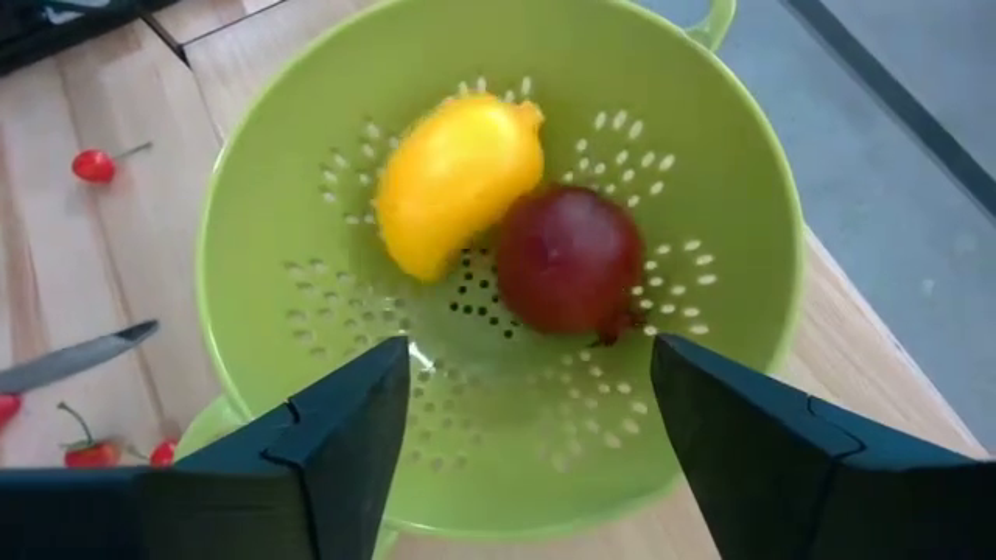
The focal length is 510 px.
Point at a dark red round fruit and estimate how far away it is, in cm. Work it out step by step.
Pixel: (568, 260)
Opposite edges: (565, 334), (574, 186)
Size in the image = sqrt((574 - 565)**2 + (334 - 186)**2) = 148 px
Real size ~ 4.5 cm
Distance = focal length * real size / size in the image = 510 * 4.5 / 148 = 15.5 cm
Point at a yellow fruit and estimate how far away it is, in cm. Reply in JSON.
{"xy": [453, 176], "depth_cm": 15.8}
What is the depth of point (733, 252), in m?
0.139
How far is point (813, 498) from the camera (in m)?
0.065
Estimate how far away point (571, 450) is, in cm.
12.7
